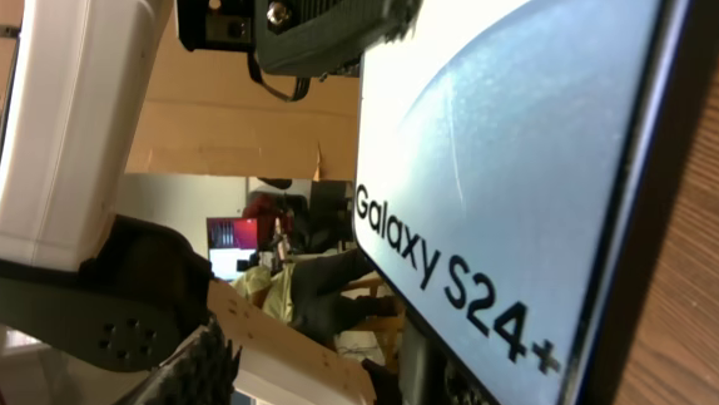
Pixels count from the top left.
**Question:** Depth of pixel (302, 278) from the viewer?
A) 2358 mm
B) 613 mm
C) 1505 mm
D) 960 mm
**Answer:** A

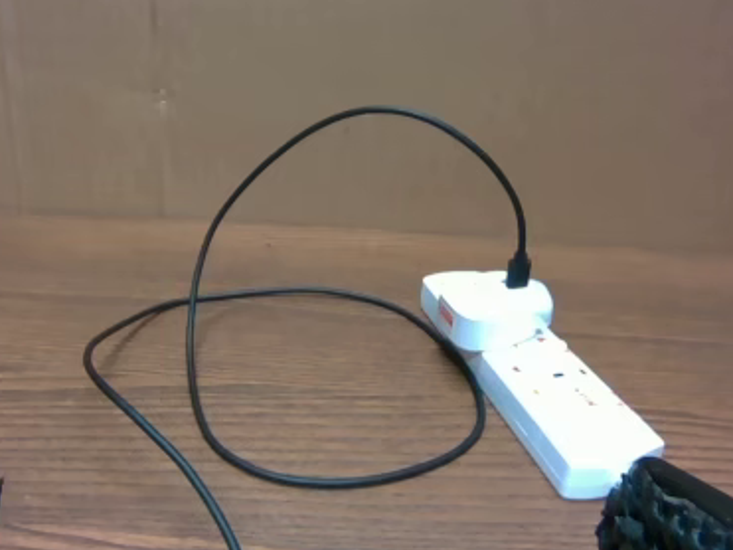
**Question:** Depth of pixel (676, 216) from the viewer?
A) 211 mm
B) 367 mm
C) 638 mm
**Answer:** C

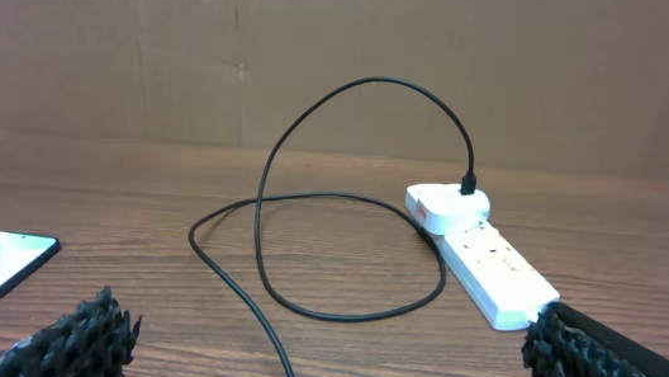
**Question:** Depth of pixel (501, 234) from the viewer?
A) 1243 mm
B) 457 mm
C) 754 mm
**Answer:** B

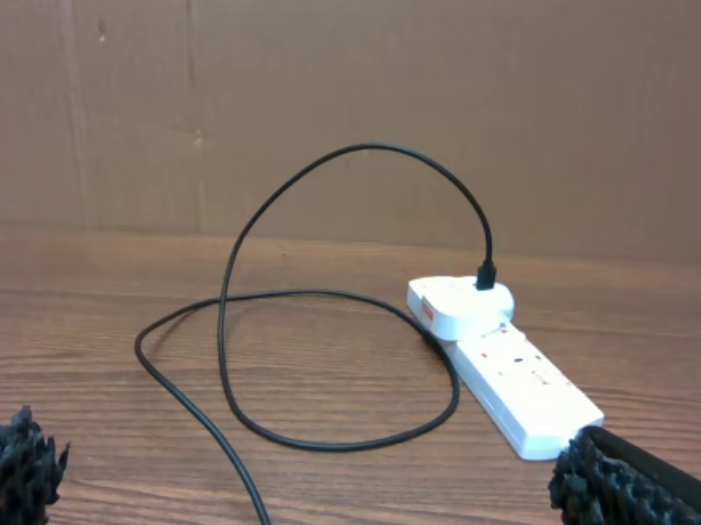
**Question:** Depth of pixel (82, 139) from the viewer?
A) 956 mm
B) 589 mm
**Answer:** B

